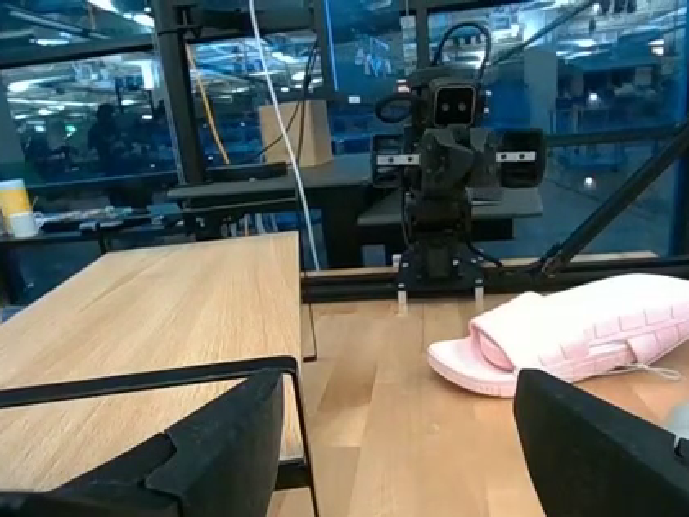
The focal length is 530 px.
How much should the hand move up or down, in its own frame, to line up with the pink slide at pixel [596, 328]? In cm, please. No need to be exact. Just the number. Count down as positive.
13

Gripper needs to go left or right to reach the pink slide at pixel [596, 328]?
right

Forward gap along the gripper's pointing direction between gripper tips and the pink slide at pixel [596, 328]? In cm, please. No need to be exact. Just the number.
35

